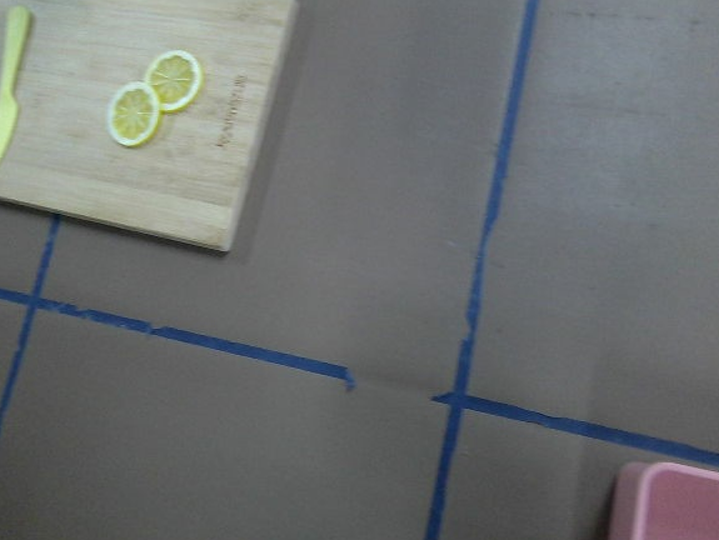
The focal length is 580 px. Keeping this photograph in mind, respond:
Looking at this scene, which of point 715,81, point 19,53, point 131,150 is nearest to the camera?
point 715,81

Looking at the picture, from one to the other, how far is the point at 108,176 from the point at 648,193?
455mm

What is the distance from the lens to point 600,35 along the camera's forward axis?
466mm

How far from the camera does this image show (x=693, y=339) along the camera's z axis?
40.8 cm

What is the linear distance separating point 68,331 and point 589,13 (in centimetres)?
52.5

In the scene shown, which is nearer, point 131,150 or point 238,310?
point 238,310

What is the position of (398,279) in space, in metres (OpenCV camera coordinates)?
(0.031, 0.008, 0.464)

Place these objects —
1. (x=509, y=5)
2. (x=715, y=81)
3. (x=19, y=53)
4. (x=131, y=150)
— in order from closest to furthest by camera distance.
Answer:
(x=715, y=81) < (x=509, y=5) < (x=131, y=150) < (x=19, y=53)

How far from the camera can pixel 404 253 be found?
0.467m

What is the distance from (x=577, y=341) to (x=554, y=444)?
7.6cm

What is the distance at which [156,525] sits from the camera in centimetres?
46.8

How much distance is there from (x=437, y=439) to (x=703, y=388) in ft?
0.621

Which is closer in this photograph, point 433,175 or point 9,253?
point 433,175

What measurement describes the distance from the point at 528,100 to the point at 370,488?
1.083ft

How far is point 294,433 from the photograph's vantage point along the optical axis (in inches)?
18.04

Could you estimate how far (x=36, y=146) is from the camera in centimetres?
55.2

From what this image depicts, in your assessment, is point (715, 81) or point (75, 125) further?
point (75, 125)

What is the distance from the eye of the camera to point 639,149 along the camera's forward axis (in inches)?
17.40

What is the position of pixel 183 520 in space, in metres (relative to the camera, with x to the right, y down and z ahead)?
(-0.142, 0.202, 0.464)

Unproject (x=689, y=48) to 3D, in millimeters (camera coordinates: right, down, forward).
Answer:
(256, -172, 449)

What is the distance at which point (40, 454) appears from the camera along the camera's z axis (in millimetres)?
504

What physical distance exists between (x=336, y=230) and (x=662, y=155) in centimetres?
25.7

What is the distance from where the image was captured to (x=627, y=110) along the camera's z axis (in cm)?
45.0
